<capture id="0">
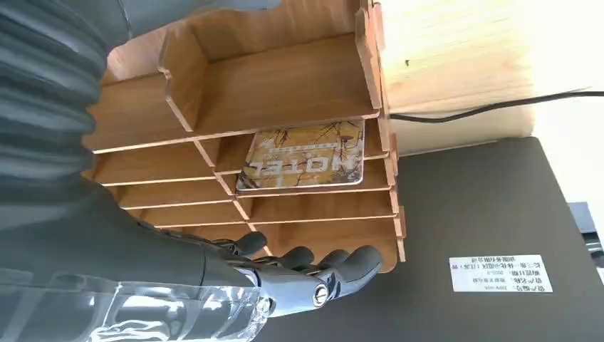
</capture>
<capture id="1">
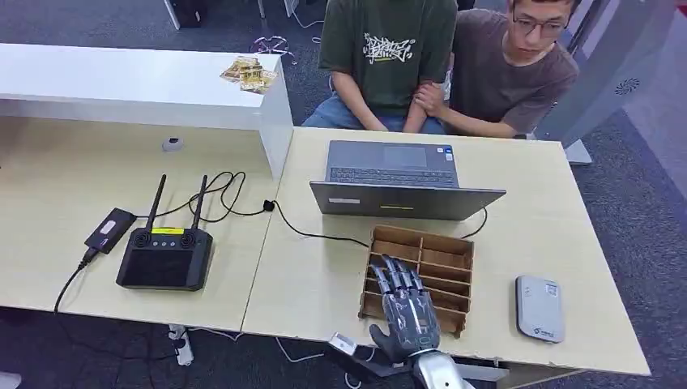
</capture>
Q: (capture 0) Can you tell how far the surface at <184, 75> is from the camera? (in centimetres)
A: ~17.5 centimetres
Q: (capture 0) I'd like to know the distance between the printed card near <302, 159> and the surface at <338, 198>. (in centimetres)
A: ~8.9 centimetres
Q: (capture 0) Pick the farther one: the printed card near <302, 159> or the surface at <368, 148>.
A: The surface at <368, 148>
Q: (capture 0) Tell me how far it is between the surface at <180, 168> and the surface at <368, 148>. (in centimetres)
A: ~12.5 centimetres
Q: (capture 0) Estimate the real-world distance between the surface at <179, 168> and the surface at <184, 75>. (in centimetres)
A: ~6.4 centimetres
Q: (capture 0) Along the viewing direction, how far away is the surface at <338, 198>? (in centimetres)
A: ~22.3 centimetres
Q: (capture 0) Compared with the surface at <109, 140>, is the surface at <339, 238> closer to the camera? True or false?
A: False
